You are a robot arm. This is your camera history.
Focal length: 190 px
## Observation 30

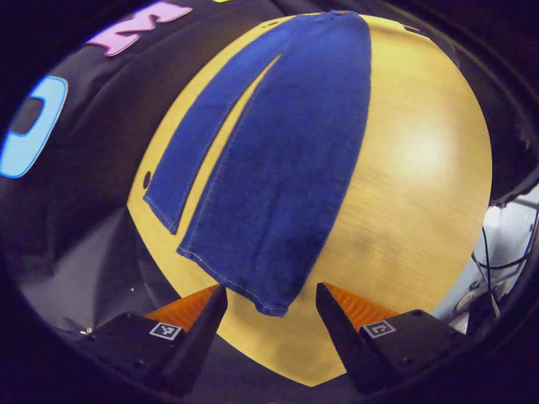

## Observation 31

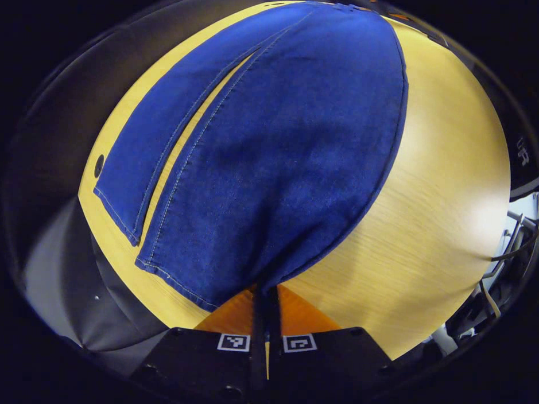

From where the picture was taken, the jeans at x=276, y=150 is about 154 millimetres away.
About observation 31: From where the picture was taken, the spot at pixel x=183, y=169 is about 187 millimetres away.
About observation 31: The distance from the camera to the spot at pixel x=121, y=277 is 202 millimetres.
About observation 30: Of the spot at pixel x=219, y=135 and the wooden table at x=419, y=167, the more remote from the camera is the spot at pixel x=219, y=135.
